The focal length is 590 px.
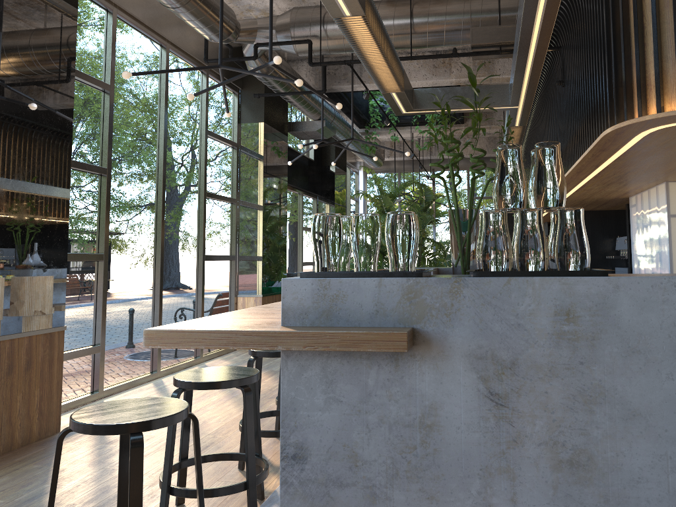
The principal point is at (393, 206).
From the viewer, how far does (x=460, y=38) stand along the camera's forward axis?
6122 millimetres

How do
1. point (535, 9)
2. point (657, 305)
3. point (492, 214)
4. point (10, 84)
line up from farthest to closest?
1. point (10, 84)
2. point (535, 9)
3. point (492, 214)
4. point (657, 305)

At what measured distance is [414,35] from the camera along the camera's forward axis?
6.14 meters

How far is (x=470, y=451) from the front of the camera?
1.73 metres

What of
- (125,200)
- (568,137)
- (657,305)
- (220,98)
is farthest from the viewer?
(220,98)

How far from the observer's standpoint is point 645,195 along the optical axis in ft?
22.1

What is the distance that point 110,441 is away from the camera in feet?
13.5

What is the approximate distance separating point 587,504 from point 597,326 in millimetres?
501

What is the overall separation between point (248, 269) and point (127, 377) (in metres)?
2.68

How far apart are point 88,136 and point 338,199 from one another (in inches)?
296

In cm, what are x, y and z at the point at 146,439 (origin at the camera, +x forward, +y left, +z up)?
(417, 176, -166)

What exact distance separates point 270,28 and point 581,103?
8.56ft

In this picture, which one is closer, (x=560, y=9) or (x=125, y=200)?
(x=560, y=9)

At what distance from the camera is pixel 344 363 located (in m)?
1.81

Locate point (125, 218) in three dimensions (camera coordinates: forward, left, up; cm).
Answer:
(595, 273, -12)

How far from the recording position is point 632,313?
66.6 inches

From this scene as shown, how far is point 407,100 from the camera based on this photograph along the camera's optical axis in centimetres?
389

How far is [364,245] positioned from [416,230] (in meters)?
0.18

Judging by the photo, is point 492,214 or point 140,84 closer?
point 492,214

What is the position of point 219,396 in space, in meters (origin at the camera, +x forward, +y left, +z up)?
(5.48, 1.63, -1.77)

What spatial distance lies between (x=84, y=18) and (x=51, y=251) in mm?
2355

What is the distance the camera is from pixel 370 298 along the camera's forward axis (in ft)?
5.96

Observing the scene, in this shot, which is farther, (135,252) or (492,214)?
(135,252)
